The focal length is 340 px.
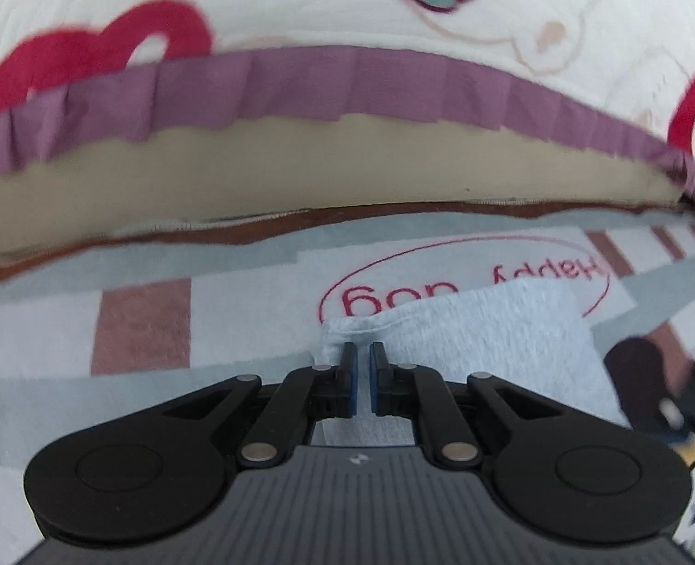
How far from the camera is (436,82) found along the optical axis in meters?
0.222

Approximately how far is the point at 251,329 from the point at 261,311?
13 mm

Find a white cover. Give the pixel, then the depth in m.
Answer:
(398, 18), 0.180 m

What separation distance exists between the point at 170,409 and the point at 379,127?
24.2cm

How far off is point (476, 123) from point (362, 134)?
0.100m

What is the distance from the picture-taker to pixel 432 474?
57mm

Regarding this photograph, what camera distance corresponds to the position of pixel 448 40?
19.8 centimetres

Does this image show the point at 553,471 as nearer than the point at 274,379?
Yes

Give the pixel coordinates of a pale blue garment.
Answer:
(475, 349)

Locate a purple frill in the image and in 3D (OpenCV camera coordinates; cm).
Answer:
(352, 85), at (0.3, -13.8, 21.4)

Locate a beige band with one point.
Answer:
(215, 191)

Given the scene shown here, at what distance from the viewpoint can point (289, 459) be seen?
63 millimetres

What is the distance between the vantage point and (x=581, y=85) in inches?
9.52

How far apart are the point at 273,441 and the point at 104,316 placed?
0.600ft

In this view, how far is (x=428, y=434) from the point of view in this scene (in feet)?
0.228

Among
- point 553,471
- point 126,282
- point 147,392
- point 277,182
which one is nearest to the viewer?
point 553,471

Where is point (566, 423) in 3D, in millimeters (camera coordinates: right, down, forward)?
(52, 34, 65)

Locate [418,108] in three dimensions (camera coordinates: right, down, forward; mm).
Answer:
(54, -133, 236)

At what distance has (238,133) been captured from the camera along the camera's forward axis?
0.726ft

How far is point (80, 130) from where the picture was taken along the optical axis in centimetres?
16.9

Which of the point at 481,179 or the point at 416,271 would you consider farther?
the point at 481,179
